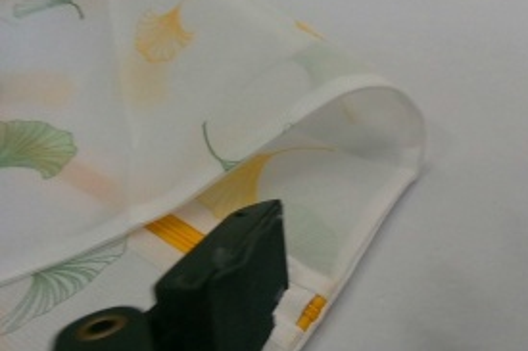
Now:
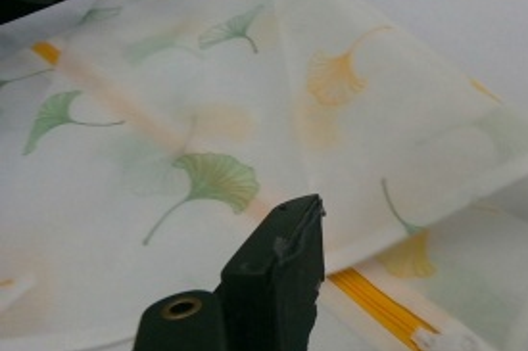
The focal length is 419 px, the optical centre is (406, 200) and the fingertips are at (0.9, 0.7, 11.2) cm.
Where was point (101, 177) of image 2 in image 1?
out of view
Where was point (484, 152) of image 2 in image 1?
[299, 82]
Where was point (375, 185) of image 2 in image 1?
[196, 130]
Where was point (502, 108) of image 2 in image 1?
[321, 42]
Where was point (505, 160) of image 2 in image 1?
[317, 86]
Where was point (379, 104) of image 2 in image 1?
[204, 53]
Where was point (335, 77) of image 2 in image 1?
[163, 34]
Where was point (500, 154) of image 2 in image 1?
[312, 82]
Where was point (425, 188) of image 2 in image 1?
[241, 124]
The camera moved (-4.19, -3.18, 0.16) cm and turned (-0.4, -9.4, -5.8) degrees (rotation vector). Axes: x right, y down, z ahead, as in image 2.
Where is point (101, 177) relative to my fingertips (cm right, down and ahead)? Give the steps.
In image 1: out of view, so can't triangulate
Depth by eye ≈ 22.6 cm
Right of the camera ≈ -16.6 cm
Down from the camera ≈ -1.3 cm
Offset = (right, down, depth) − fingertips = (-16.6, -1.3, 22.6) − (0.9, 0.7, 11.2) = (-17.5, -2.0, 11.4) cm
Would closing now pinch that exact spot? no
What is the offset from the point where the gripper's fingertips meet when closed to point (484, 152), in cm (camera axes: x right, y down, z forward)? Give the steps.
In image 1: (299, 82)
Lens distortion: small
Without the rotation = (299, 82) rotated by (0.4, 9.4, 5.8) degrees = (382, 75)
Shift in x = 382 − 484 = -102 px
Pixels from centre = 382 − 406 = -24 px
Depth = (focal length × move right − pixels from centre × move ahead) ÷ shift = (419 × (-4.19) − (-24) × 0.16) ÷ (-102) = (-1755.61 − (-3.84)) ÷ (-102) = -1751.77 ÷ (-102) = 17.2 cm
Right of the camera = (x − centre x) × depth ÷ focal length = (484 − 406) × 17.2 ÷ 419 = 3.2 cm
Down from the camera = (y − centre y) × depth ÷ focal length = (152 − 200) × 17.2 ÷ 419 = -2.0 cm
Offset = (right, down, depth) − fingertips = (3.2, -2.0, 17.2) − (0.9, 0.7, 11.2) = (2.3, -2.7, 6.0) cm
Would closing now pinch that exact spot? no
